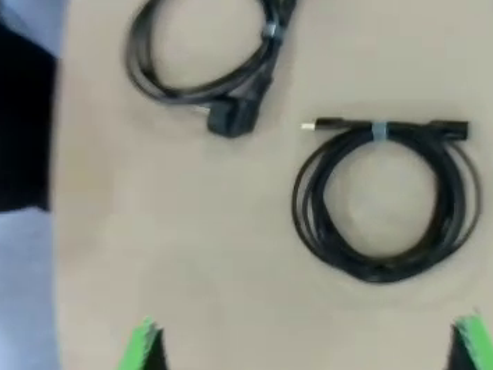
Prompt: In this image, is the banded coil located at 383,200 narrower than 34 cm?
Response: Yes

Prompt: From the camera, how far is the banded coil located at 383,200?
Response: ~16.6 in

